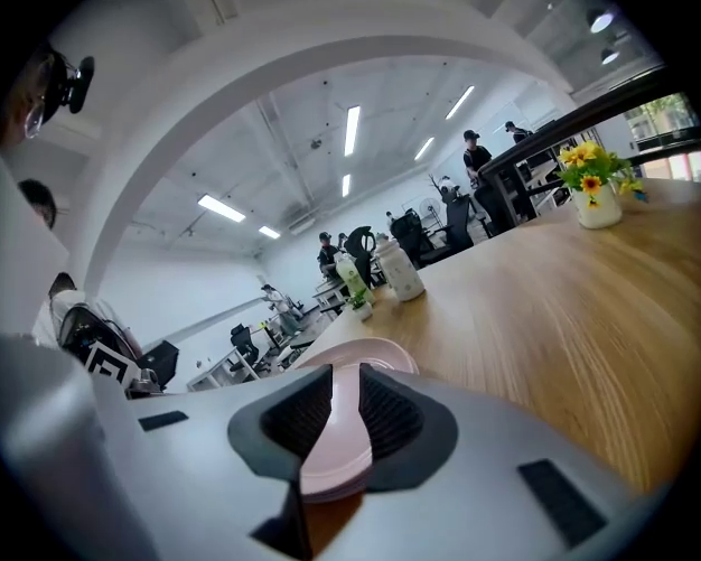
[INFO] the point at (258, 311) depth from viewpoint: 437 centimetres.
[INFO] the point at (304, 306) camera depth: 537 centimetres.
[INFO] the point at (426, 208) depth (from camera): 552 centimetres.
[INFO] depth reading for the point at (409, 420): 6 centimetres.
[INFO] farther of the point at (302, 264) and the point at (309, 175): The point at (302, 264).
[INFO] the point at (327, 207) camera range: 545 centimetres.
